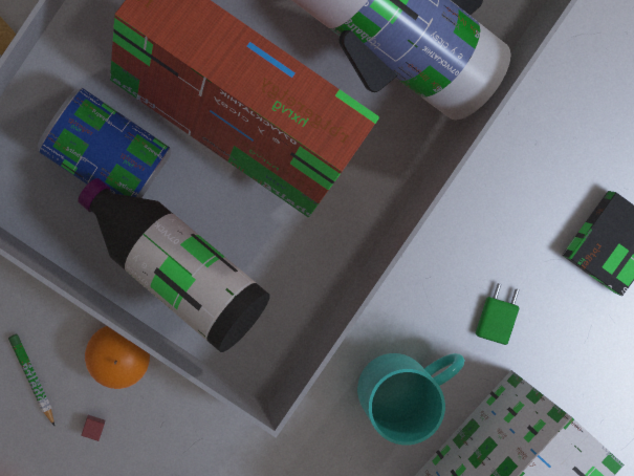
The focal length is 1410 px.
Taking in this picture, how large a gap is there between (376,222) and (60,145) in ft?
1.063

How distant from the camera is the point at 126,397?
140.5 centimetres

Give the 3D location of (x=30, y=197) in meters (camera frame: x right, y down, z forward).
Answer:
(-0.281, -0.040, 1.378)

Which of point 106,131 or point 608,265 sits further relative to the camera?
point 608,265

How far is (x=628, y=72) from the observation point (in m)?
1.422

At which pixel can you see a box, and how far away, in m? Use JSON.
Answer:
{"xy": [235, 90], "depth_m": 1.158}

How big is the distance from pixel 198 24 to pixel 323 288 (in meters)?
0.351

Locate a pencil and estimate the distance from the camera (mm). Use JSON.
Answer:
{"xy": [31, 376], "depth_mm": 1385}

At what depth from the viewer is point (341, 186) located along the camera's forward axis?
140.3 cm

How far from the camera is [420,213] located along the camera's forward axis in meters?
1.312

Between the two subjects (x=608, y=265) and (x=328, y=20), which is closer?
(x=328, y=20)

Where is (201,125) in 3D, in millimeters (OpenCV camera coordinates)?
(-104, -102, 1272)

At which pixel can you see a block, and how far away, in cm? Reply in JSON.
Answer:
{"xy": [93, 428], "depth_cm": 138.6}

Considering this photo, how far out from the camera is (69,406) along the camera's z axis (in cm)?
140.1

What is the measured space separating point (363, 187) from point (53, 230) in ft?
1.014

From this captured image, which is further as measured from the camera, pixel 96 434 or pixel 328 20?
pixel 96 434

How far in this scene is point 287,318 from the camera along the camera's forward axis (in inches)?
55.49

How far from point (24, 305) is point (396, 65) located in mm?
436

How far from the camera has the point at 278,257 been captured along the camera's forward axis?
1.404 m

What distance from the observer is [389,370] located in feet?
4.412
